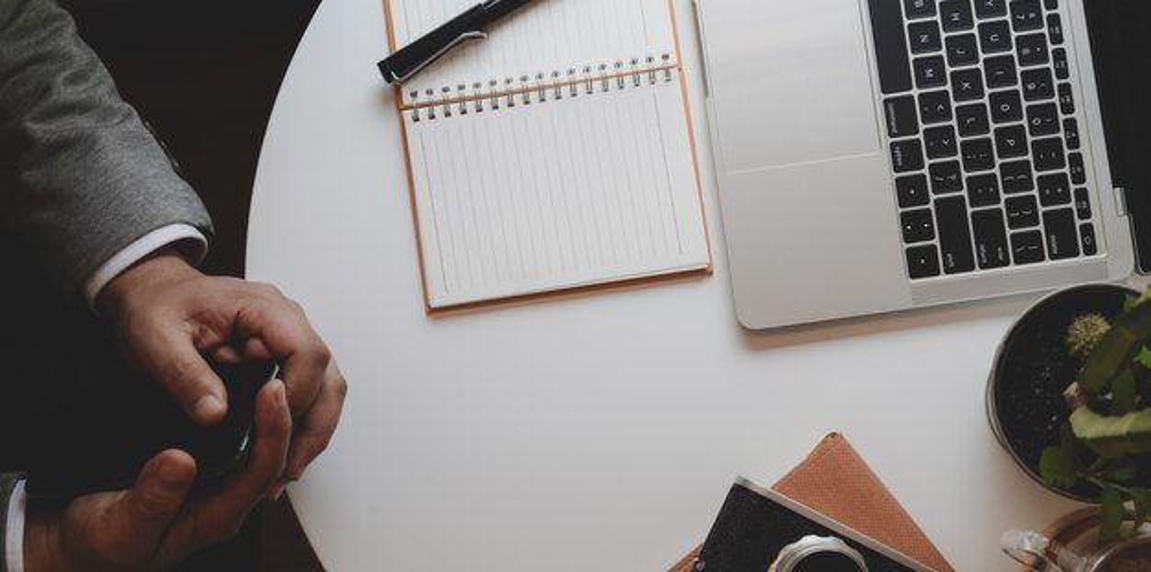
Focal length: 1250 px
Q1. Depth to the black plant pot, please. [inches]
A1. 23.8 in

Q2. How long would the notebook spiral binding be if I held it up to a ruler in inches?
A2. 5.5 in

Q3. I'm curious how long the pen clip is. [inches]
A3. 2.1 in

Q4. Would the blank lined page at (556,195) make it through a 10 in-wide passage? Write 1 for yes and 0 for no.
A4. 1

